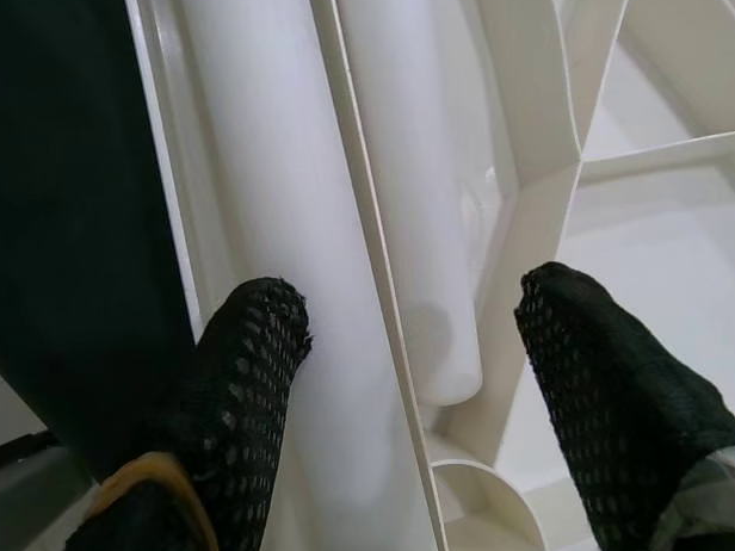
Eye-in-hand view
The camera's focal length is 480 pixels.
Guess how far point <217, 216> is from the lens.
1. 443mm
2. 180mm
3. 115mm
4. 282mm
3.
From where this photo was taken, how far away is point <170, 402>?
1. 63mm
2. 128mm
1.
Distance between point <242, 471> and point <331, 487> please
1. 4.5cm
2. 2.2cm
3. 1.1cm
1.
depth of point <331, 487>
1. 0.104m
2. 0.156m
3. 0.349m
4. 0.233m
1.
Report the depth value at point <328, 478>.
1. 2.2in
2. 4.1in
2.
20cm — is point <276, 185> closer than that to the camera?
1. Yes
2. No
1.
